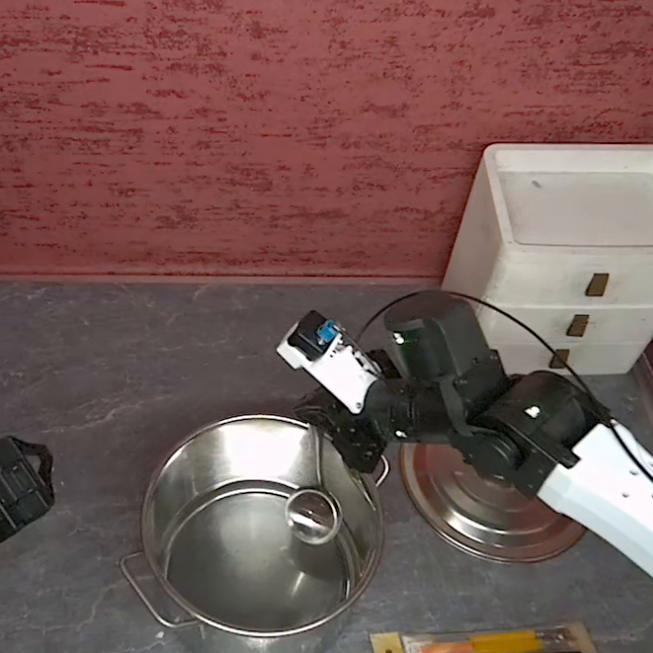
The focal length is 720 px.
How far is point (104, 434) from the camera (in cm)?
105.0
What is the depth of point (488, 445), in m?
0.509
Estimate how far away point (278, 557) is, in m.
0.951
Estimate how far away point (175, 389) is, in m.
1.101
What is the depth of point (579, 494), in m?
0.486
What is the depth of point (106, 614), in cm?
87.3
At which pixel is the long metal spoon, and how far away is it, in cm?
(87, 577), 90.5 cm
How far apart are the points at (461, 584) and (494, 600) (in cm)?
4.2
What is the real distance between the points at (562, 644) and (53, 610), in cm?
61.1
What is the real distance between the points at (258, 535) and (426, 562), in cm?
21.9
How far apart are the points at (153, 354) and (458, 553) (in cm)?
53.5
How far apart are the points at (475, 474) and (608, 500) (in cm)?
53.4
